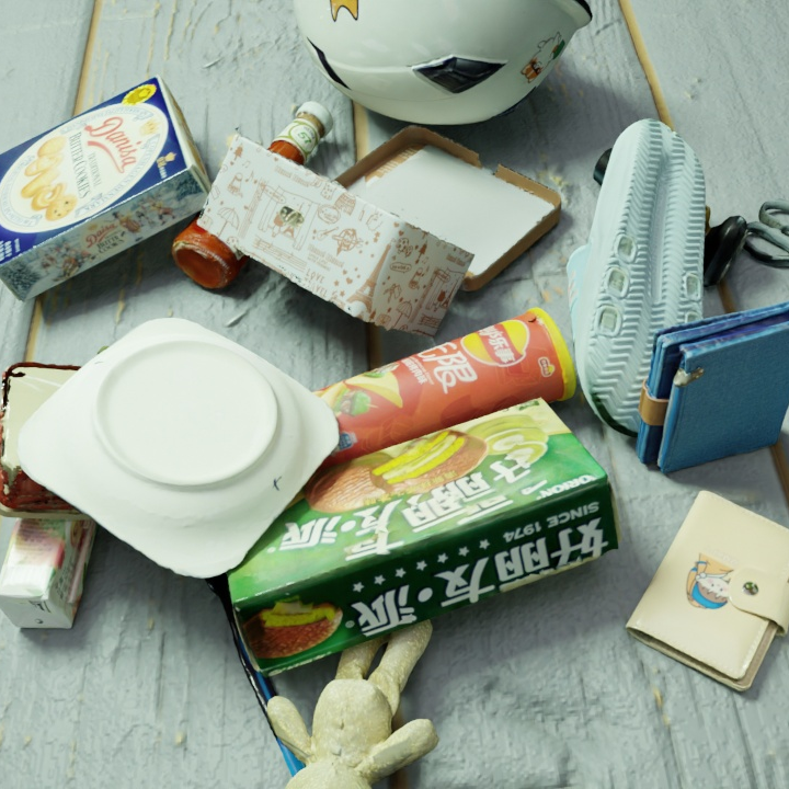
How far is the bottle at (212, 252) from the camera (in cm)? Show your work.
Edge pixels: (332, 119), (186, 274)
Physical size across the view ≈ 18.5 cm
Size in pixels = √((332 - 186)² + (274 - 119)²) = 213 px
Focal length ≈ 1010 px
Depth = focal length × physical size / size in pixels = 1010 × 18.5 / 213 = 87.7 cm
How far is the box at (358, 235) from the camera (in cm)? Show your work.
Edge pixels: (211, 186), (453, 299)
Physical size across the view ≈ 21.6 cm
Size in pixels = √((453 - 211)² + (299 - 186)²) = 267 px
Depth = focal length × physical size / size in pixels = 1010 × 21.6 / 267 = 81.7 cm
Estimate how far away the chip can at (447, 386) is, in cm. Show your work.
Edge pixels: (332, 411), (567, 345)
Physical size across the view ≈ 17.5 cm
Size in pixels = √((567 - 332)² + (411 - 345)²) = 244 px
Depth = focal length × physical size / size in pixels = 1010 × 17.5 / 244 = 72.4 cm
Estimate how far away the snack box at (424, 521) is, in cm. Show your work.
Edge pixels: (230, 600), (600, 466)
Physical size across the view ≈ 25.3 cm
Size in pixels = √((600 - 230)² + (600 - 466)²) = 394 px
Depth = focal length × physical size / size in pixels = 1010 × 25.3 / 394 = 64.9 cm
